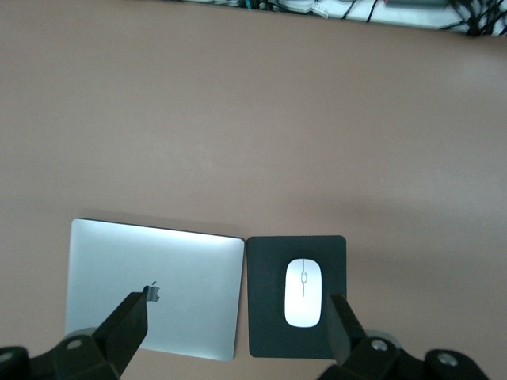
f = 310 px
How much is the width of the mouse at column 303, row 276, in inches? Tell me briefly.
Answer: In reality, the mouse at column 303, row 276 is 2.2 in wide.
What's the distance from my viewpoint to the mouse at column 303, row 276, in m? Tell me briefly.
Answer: From the lens, the mouse at column 303, row 276 is about 0.490 m away.
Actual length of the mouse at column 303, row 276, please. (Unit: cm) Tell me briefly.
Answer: At its longest, the mouse at column 303, row 276 measures roughly 11.2 cm.
